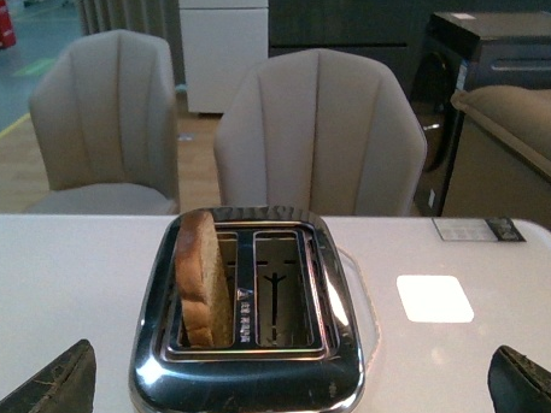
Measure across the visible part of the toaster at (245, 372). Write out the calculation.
Real size ≈ 14.6 cm
Edge pixels: (129, 372), (363, 372)
Size in pixels = 363 − 129 = 234 px
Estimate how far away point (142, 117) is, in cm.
143.8
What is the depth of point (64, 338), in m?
0.591
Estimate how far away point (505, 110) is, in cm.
151.1
